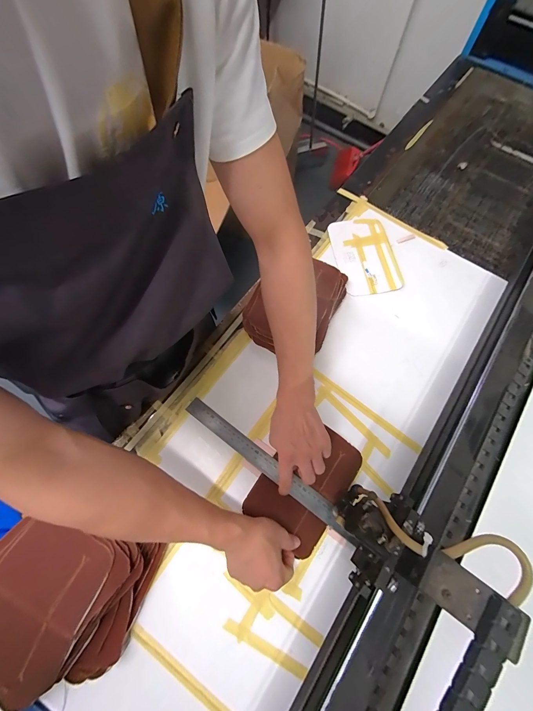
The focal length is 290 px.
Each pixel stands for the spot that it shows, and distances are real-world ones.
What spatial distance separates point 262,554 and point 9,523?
0.60 metres

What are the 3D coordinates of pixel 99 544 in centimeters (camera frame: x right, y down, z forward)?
(-22.7, 25.7, 39.6)

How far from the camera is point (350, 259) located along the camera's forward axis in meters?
0.65

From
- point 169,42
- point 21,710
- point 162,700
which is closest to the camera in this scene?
point 169,42

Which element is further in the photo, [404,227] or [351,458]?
[404,227]

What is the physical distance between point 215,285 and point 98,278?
14.4 centimetres

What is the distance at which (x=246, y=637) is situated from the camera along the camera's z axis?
0.41 metres

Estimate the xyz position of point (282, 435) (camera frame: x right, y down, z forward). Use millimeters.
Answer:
(24, 120, 437)

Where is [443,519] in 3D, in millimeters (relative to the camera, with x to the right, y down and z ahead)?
(209, 194, 344)

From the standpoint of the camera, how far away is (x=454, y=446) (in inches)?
14.27

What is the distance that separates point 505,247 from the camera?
2.164ft

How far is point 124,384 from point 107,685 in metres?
0.41

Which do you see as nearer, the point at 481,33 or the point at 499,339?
the point at 499,339

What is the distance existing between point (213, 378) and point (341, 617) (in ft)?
1.25

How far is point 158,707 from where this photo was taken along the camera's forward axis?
40.8 centimetres

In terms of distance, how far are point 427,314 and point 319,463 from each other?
0.39 m

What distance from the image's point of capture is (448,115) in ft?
2.64

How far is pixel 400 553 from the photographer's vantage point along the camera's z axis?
0.31 metres

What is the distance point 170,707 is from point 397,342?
68.4cm

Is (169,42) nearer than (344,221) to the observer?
Yes

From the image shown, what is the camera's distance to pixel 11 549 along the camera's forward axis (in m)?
0.38

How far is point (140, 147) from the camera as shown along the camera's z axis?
0.21m

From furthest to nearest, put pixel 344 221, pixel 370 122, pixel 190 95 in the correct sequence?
pixel 370 122, pixel 344 221, pixel 190 95
